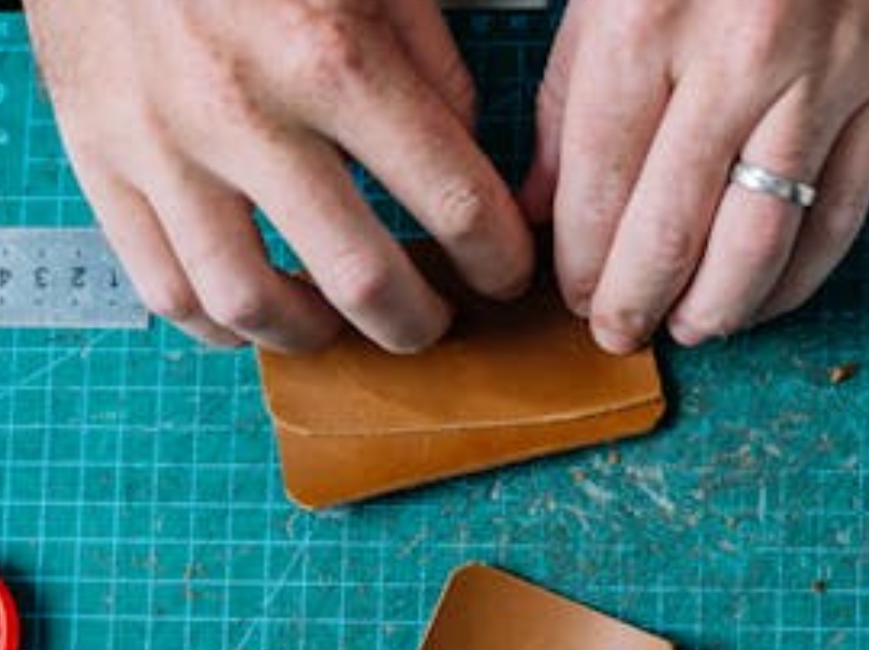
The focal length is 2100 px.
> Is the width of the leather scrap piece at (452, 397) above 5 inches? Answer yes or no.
no
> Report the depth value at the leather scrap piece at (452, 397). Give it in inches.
The depth is 21.3 inches.
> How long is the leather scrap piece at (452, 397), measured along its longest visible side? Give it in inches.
3.9 inches, roughly.
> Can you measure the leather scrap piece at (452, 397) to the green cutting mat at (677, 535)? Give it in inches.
My estimate is 2.7 inches.
